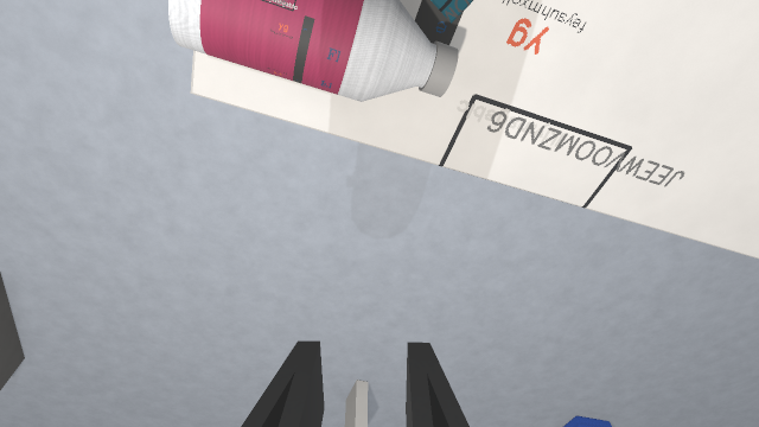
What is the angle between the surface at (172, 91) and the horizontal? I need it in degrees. About 0°.
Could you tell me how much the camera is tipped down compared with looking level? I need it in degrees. About 53°.
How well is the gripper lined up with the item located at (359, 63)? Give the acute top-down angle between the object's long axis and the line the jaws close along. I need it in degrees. About 19°.
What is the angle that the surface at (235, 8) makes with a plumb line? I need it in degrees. About 81°.
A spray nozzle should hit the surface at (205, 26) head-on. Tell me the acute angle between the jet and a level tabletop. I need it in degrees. About 75°.
